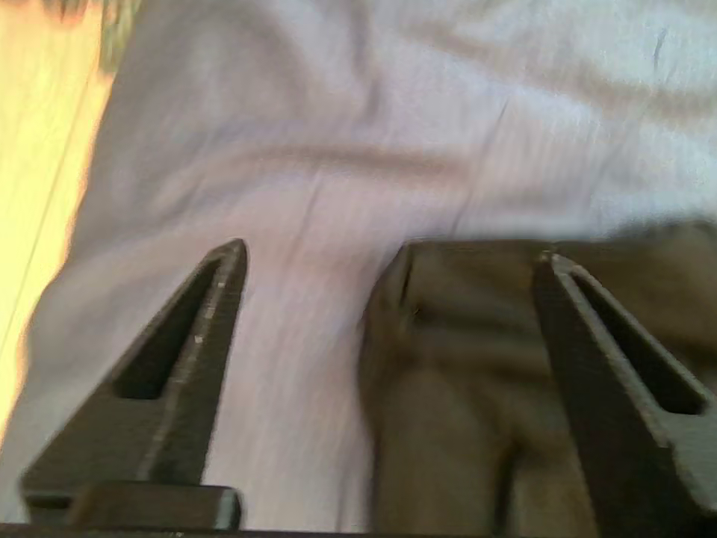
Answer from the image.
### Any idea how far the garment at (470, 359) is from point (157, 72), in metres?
around 0.19 m

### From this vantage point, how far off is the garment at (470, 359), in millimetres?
around 207 mm

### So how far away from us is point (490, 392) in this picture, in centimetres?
around 21 cm

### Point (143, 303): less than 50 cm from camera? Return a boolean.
true

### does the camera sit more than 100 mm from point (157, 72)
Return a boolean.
true

